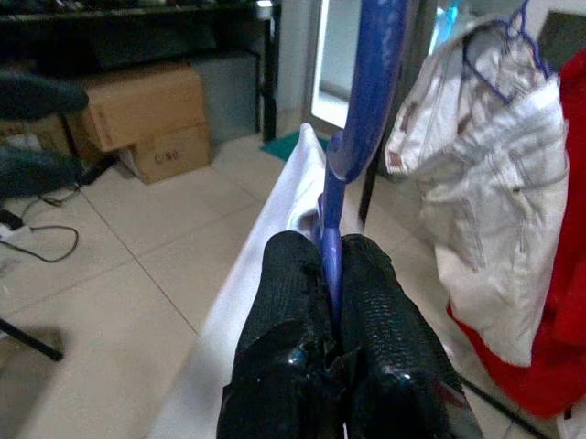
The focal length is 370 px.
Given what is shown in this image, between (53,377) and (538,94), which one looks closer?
(538,94)

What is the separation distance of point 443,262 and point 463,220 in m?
0.127

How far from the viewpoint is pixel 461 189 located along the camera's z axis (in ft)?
1.758

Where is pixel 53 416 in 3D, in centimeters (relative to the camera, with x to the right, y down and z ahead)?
(-55.6, 46.2, 85.2)

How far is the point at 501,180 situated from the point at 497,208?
0.132ft

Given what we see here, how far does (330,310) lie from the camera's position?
71 millimetres

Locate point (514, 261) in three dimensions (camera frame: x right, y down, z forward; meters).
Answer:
(0.296, 0.060, 0.495)

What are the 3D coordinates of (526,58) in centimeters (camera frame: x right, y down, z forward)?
(32.1, -22.0, 51.0)

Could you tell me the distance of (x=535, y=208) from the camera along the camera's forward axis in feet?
1.514

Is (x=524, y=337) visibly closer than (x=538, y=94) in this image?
No

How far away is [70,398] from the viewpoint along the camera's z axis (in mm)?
886

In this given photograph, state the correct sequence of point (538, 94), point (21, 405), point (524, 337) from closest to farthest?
point (538, 94), point (524, 337), point (21, 405)

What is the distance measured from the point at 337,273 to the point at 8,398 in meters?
1.156

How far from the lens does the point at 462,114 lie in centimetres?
66.4

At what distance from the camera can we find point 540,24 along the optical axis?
0.881 metres

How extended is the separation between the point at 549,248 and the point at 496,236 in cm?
6.3

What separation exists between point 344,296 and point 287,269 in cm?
1.2

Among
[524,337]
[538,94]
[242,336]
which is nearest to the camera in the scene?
[242,336]

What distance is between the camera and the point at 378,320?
0.203 feet

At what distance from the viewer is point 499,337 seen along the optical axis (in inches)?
23.58

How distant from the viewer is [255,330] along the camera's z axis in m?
0.063

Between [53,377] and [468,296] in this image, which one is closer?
[468,296]

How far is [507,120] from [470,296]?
28.8cm
